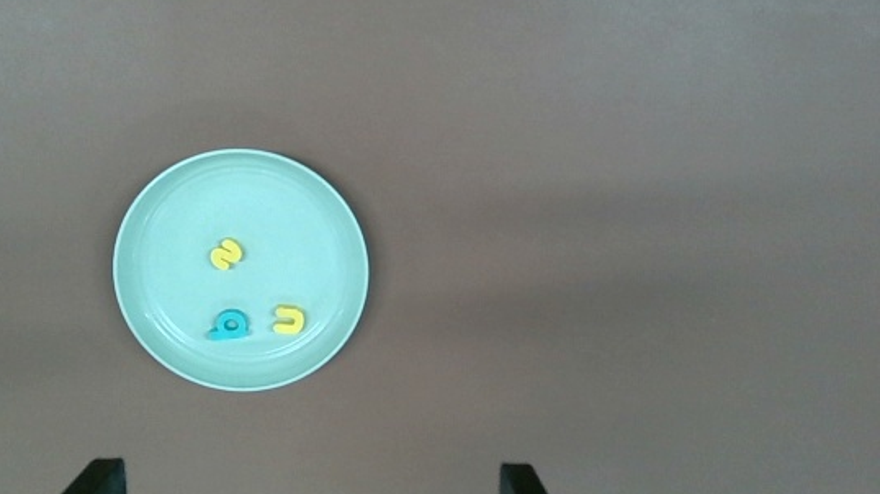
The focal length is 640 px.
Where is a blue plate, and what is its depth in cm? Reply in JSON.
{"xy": [242, 251], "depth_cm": 51.5}
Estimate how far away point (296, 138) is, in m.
0.498
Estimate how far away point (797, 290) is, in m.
0.560
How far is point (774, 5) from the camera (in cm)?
49.9
